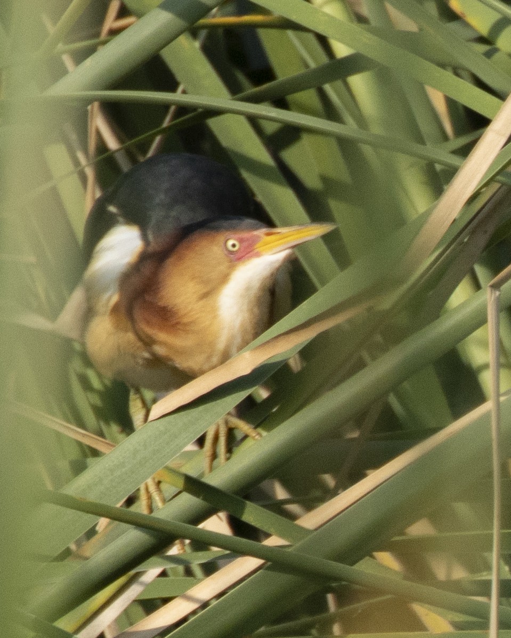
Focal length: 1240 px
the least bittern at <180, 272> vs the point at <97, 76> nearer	The point at <97, 76>
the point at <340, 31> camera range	56.5 cm
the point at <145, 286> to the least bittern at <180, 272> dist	3.6 cm
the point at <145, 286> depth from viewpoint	75.2 cm
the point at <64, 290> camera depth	77.3 cm
